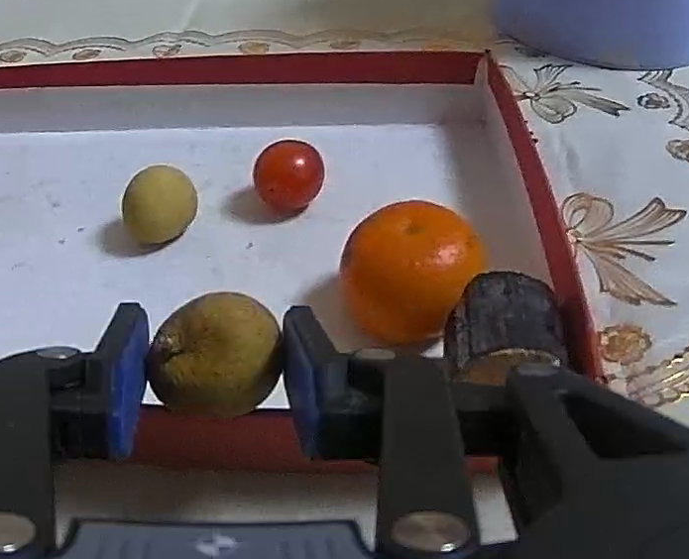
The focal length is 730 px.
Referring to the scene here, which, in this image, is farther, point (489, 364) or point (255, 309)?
point (489, 364)

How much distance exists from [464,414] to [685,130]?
28.0 centimetres

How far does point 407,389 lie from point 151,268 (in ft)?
0.583

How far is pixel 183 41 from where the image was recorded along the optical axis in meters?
0.417

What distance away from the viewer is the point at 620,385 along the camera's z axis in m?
0.209

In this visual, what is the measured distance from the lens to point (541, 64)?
0.378 m

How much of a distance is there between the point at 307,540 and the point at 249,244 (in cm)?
20.6

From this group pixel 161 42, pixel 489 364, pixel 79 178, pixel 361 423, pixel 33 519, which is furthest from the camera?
pixel 161 42

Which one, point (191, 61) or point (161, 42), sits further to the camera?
point (161, 42)

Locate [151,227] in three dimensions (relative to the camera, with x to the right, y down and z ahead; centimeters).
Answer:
(-6.8, -1.8, 25.4)

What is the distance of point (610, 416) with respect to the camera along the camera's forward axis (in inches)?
3.36

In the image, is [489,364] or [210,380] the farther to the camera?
[489,364]

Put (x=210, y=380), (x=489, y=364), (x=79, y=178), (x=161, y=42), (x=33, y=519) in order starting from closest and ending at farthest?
(x=33, y=519) → (x=210, y=380) → (x=489, y=364) → (x=79, y=178) → (x=161, y=42)

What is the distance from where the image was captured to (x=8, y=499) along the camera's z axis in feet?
0.207

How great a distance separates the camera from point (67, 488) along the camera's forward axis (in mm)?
183

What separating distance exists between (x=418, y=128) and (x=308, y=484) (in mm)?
183

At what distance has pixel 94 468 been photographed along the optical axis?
189 mm

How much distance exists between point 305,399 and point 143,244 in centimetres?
17.0

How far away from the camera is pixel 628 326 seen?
0.747ft

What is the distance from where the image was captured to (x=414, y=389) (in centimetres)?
9.4

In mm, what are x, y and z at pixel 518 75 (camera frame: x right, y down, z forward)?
(93, -102, 367)

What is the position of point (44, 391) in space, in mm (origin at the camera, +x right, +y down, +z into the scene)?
(-35, 15, 83)
